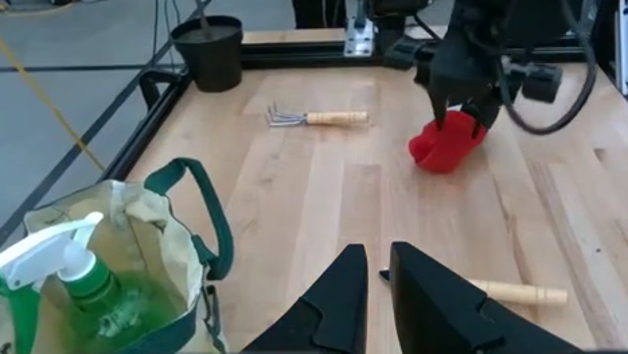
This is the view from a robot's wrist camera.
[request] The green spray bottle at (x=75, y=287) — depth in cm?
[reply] 33.1
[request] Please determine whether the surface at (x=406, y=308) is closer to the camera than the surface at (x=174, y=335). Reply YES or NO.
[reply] YES
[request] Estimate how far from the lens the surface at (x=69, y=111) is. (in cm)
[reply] 254.0
